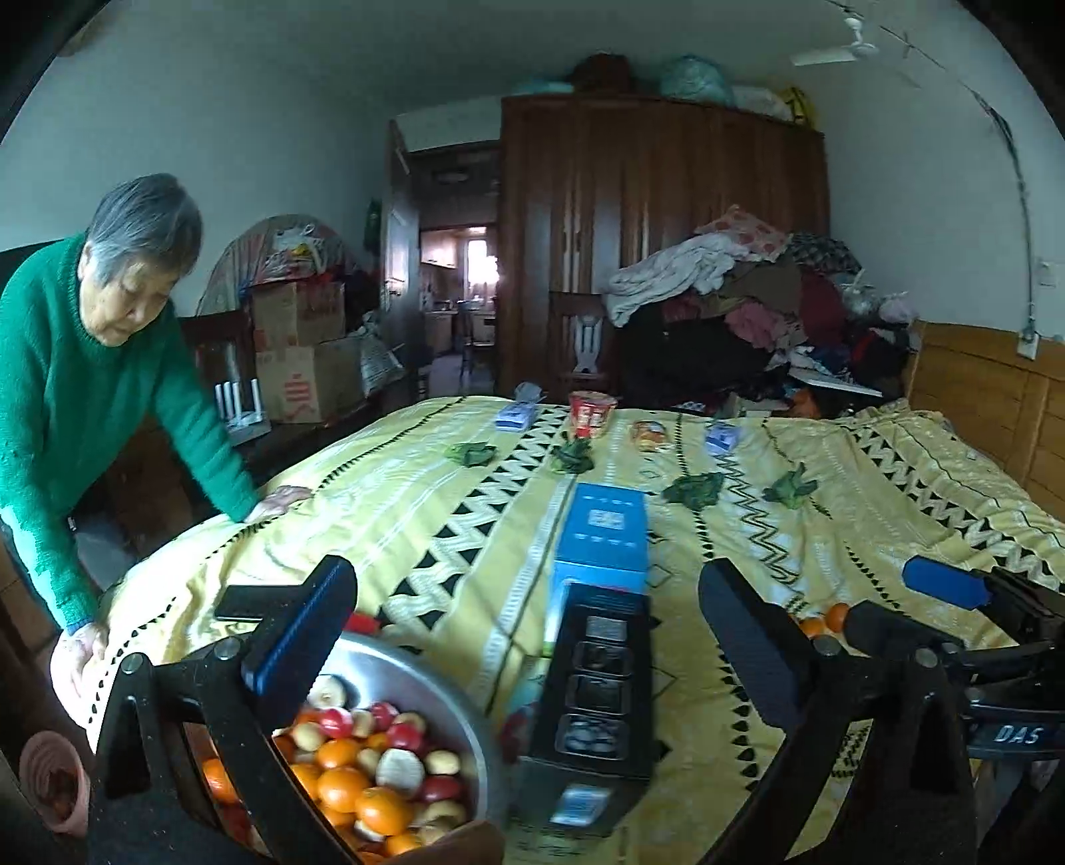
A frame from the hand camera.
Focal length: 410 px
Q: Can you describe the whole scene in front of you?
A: I see a cluttered bedroom with a bed under a yellow patterned cover, and on it are boxes, small packets, leafy greens and a metal bowl of fruit. An older person in a green sweater leans over the left side of the bed. Behind the bed are a wooden wardrobe, a heap of clothes and bedding, stacked cardboard boxes and an open door leading to another room.
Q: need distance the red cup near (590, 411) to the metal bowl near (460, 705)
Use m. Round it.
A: 0.92 metres.
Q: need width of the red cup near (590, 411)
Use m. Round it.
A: 0.11 metres.
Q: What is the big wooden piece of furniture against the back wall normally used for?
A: It is a wardrobe, normally used for storing clothes and bedding.
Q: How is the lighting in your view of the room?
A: The room is rather dim, while the window seen through the doorway is bright and washed out.
